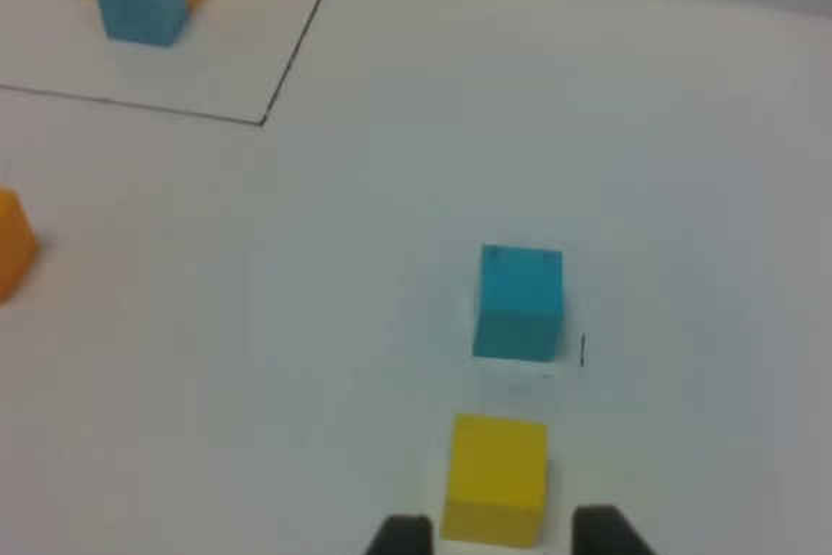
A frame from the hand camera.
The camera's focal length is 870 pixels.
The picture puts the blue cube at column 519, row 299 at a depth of 411 mm.
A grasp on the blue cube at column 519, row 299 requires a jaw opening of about 40 mm.
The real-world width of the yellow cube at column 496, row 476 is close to 39 mm.
